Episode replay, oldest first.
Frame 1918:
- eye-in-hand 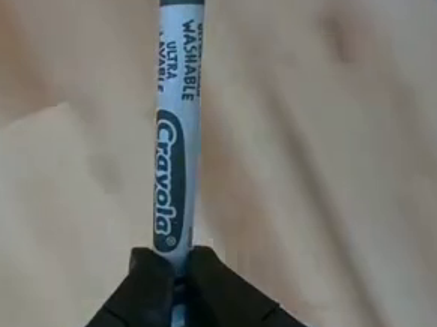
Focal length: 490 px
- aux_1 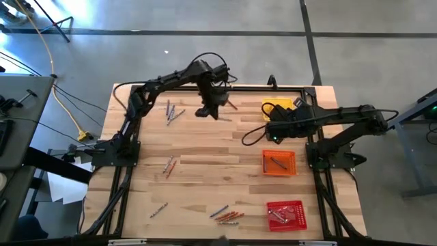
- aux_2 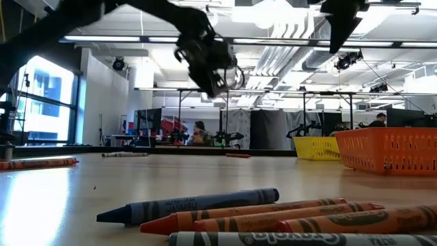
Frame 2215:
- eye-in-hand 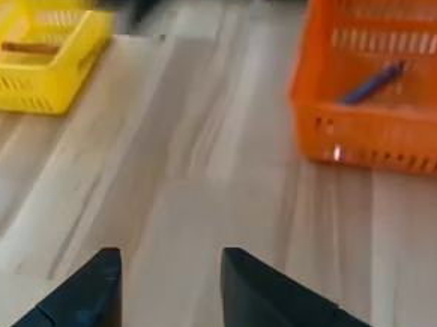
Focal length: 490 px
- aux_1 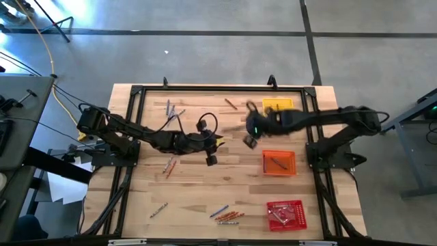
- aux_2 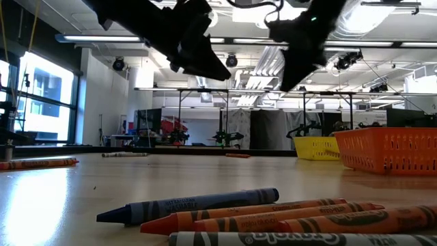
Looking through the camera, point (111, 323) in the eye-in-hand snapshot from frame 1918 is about 66 mm away.
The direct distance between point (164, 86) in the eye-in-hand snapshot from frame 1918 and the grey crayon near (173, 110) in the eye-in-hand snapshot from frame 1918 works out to 5 mm.
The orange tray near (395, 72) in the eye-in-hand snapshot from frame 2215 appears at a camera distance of 392 mm.
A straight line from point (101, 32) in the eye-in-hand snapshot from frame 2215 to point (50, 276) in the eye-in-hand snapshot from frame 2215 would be 239 mm long.
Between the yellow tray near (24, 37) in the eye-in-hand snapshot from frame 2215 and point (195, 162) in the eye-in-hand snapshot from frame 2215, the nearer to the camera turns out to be point (195, 162) in the eye-in-hand snapshot from frame 2215.
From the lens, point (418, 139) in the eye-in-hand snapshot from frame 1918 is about 367 mm away.
